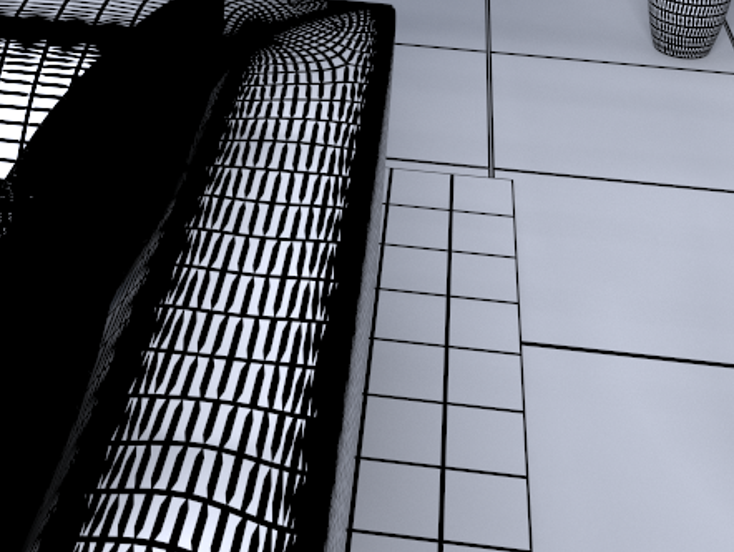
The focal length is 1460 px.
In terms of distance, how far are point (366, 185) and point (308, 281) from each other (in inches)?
8.9

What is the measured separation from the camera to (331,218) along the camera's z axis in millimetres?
1636

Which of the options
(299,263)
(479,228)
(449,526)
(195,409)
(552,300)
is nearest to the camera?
(195,409)

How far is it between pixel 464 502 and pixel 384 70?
1.96ft

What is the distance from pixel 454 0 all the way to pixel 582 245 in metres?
1.22

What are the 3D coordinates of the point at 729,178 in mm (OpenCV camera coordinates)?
(726, -198, 3003)

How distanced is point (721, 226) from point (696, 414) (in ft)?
1.99

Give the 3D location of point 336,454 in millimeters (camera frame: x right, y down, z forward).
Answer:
(-28, 150, 1323)

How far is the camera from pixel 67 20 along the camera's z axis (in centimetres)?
206

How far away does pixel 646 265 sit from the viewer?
2.69 meters

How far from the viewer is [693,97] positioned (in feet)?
10.9

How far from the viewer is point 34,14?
207 centimetres

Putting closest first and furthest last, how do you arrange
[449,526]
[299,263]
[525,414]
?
1. [299,263]
2. [449,526]
3. [525,414]

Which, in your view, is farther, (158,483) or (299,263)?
(299,263)

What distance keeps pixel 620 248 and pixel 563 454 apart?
2.03ft

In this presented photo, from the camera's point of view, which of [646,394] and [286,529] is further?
[646,394]

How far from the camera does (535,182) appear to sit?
293cm

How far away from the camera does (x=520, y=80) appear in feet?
11.0

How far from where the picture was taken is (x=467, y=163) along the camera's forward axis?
2977mm

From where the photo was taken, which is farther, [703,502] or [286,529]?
[703,502]

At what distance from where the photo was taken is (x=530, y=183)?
9.59 feet

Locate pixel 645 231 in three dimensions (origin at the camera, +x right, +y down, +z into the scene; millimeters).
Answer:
(515, -86, 2792)

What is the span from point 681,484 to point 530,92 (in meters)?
1.31
